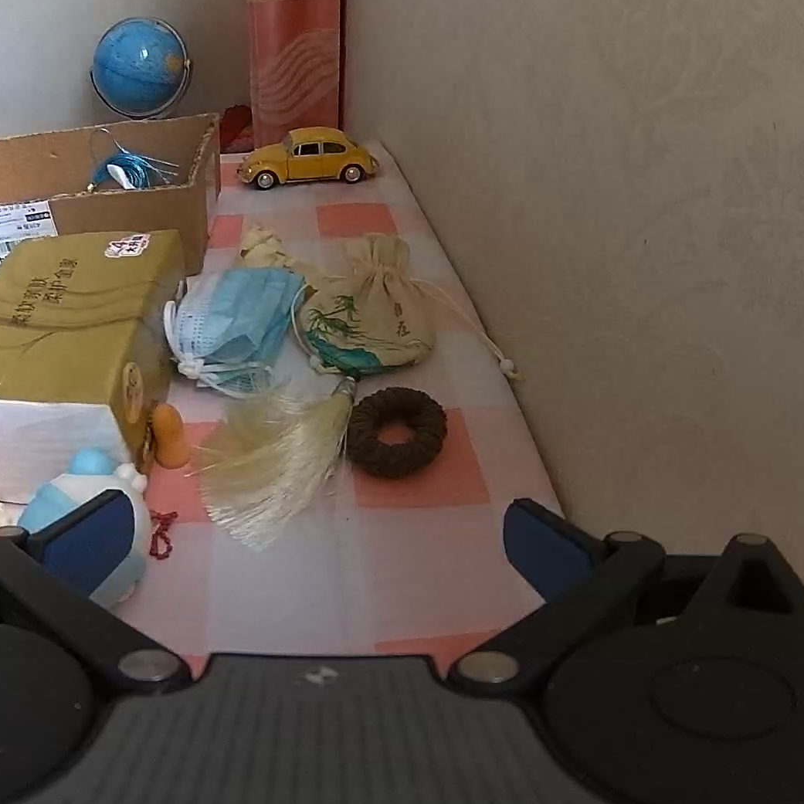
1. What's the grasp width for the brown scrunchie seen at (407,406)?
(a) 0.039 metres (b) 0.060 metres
a
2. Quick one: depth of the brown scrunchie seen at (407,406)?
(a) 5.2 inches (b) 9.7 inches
b
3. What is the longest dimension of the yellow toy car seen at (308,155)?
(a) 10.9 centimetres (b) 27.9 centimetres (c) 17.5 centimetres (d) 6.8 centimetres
a
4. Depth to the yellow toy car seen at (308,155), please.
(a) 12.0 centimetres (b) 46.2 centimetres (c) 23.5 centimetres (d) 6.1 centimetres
b
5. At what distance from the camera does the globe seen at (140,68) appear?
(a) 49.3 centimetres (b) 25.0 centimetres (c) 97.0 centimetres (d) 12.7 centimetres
c
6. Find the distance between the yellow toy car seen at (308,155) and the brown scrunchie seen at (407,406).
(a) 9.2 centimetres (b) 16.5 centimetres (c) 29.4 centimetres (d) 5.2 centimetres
c
